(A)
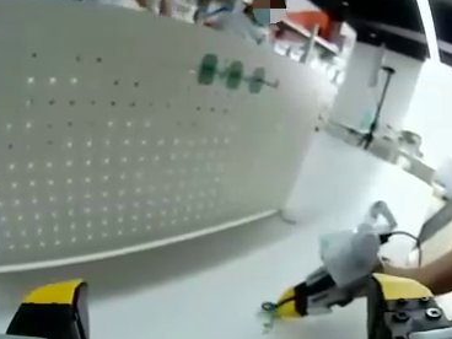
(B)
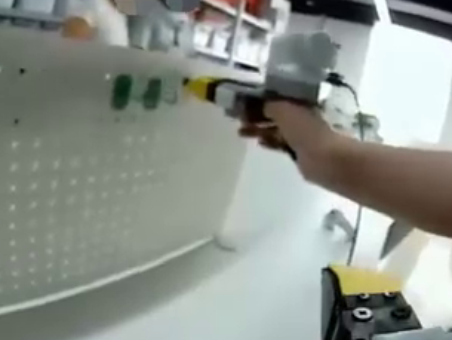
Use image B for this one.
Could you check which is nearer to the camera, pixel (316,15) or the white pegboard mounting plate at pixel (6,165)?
the white pegboard mounting plate at pixel (6,165)
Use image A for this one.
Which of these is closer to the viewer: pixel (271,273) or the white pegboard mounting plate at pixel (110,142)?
the white pegboard mounting plate at pixel (110,142)
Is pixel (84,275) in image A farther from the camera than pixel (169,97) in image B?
no
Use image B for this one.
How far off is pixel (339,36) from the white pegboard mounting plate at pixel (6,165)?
about 582.6 cm
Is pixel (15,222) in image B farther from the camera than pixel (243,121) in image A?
no
